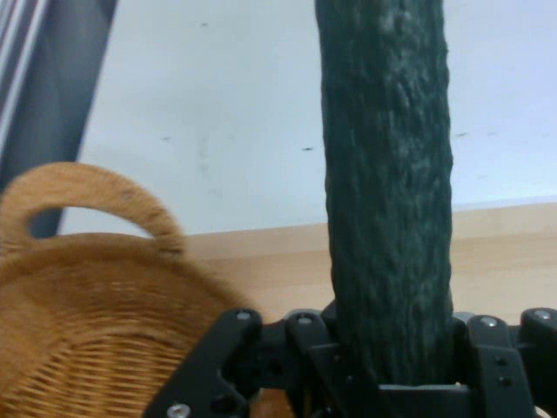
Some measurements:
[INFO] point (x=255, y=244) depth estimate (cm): 37.5
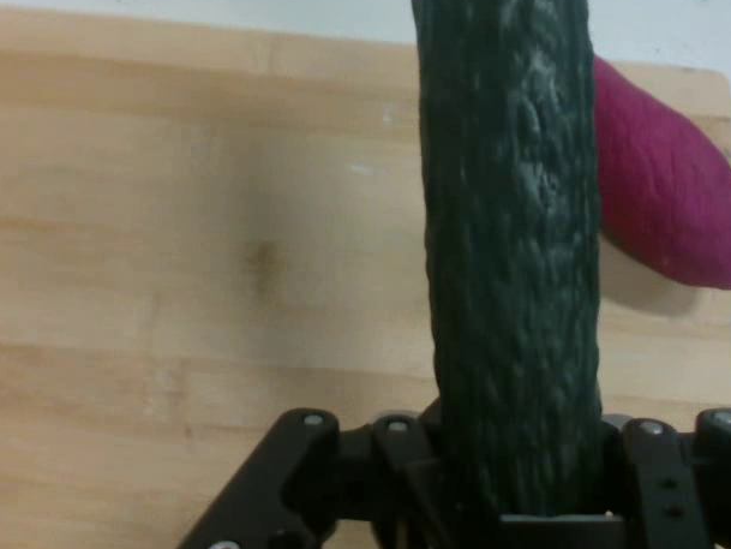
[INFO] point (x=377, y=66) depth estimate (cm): 30.0
